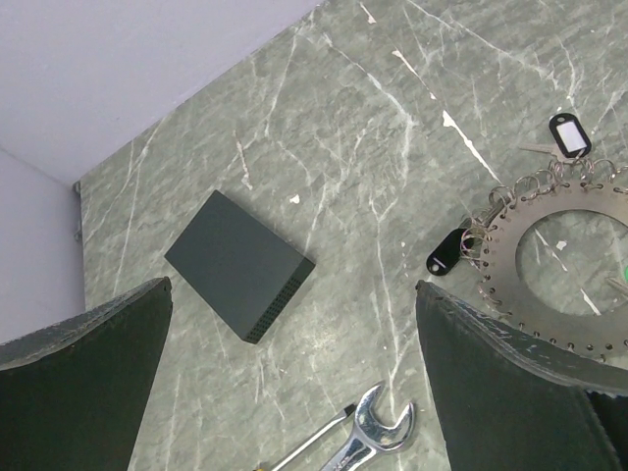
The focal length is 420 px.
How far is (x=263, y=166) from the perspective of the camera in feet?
1.678

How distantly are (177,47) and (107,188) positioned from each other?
233 mm

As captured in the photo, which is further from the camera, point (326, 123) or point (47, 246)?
point (47, 246)

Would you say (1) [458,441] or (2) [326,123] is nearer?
(1) [458,441]

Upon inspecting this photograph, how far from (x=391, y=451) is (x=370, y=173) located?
25.9 centimetres

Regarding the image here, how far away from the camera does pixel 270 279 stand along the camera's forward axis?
41.6 cm

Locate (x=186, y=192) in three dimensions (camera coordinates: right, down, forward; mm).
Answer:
(-167, -56, 554)

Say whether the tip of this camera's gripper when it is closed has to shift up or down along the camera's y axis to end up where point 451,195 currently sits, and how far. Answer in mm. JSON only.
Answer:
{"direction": "up", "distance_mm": 55}

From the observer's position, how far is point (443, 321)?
0.117 meters

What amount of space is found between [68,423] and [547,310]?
327 millimetres

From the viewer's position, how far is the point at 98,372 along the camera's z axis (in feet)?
0.321

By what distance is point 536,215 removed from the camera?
0.351 m

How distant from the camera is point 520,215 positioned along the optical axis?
0.356 meters

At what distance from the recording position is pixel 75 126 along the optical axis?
61.9 cm

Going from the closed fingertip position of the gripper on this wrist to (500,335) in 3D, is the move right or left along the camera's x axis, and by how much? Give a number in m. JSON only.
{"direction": "right", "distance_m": 0.050}

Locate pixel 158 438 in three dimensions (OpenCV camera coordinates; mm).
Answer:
(-160, 209, 430)

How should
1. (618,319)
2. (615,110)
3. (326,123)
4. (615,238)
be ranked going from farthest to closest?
(326,123) → (615,110) → (615,238) → (618,319)

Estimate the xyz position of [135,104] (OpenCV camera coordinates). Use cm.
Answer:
(-26.3, -19.4, 62.2)

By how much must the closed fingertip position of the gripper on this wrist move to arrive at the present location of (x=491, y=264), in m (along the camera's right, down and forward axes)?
(0.154, 0.006, 0.201)

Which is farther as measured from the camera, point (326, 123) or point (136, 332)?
point (326, 123)

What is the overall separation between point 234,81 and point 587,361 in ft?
1.953

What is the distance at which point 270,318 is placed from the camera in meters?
0.417

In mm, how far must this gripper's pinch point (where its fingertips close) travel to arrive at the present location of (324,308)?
261

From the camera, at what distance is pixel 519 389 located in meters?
0.076

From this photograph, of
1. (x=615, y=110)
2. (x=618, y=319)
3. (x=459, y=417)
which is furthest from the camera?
(x=615, y=110)

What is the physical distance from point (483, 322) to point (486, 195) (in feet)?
0.995

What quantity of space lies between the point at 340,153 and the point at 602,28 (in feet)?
0.882
